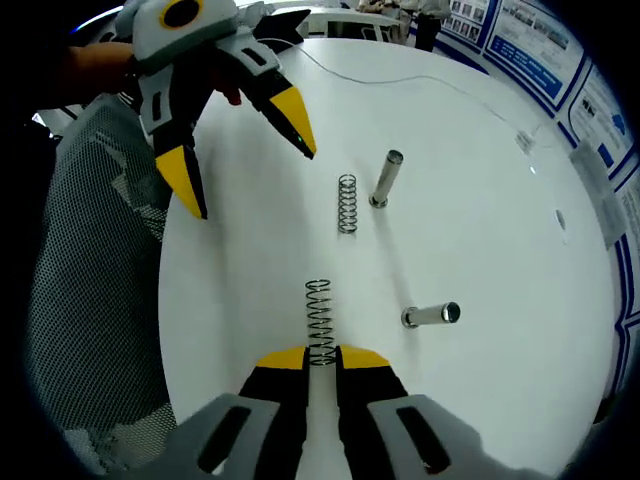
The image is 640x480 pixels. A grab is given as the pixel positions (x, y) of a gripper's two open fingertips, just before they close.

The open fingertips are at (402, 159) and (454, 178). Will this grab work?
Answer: No

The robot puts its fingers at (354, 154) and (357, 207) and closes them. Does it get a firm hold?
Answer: No

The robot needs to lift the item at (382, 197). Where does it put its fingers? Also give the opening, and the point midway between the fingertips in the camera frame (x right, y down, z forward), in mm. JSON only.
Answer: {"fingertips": [[370, 174], [401, 188]], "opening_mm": 27, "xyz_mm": [49, -51, 156]}

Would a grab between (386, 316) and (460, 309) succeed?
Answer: Yes

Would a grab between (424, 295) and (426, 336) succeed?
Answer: Yes

